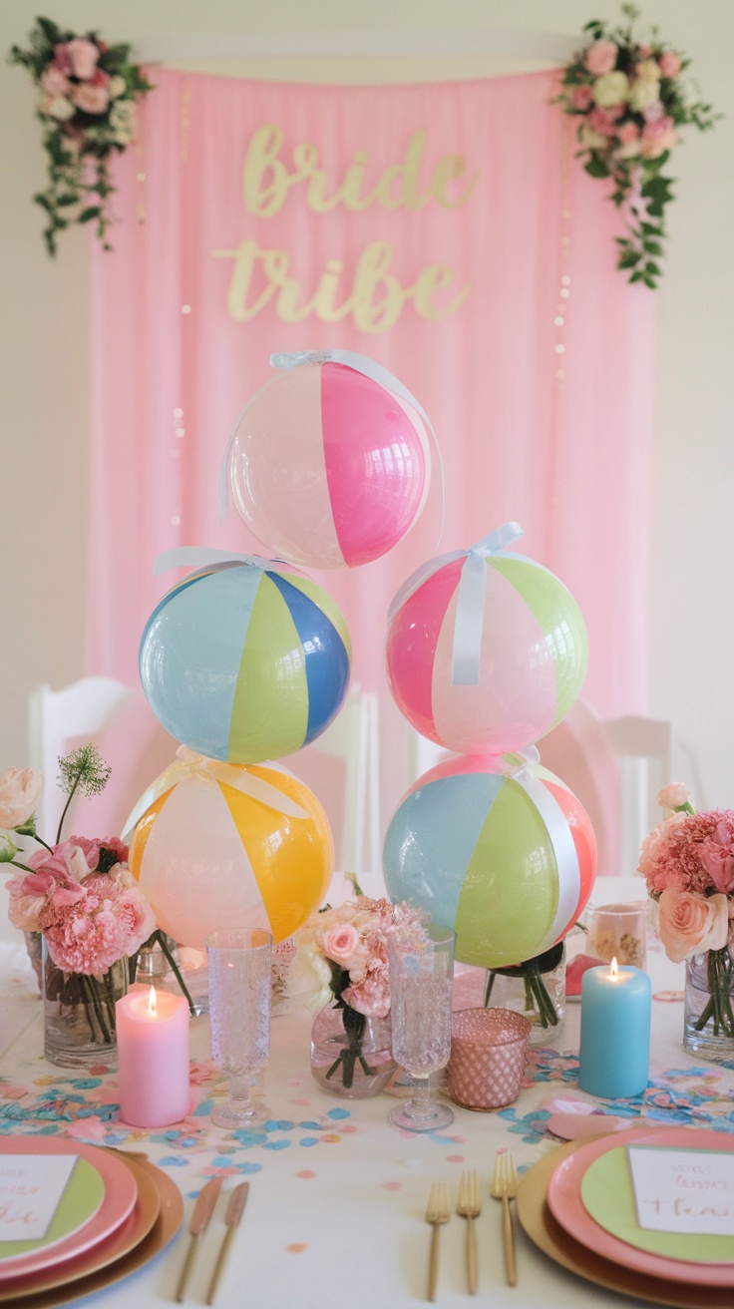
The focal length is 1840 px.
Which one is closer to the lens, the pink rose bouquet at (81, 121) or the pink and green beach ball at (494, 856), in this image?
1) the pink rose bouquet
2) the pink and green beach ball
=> 2
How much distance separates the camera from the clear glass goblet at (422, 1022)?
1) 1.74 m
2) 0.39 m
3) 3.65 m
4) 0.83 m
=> 1
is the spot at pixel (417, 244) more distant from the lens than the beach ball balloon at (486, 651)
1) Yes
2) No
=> 1
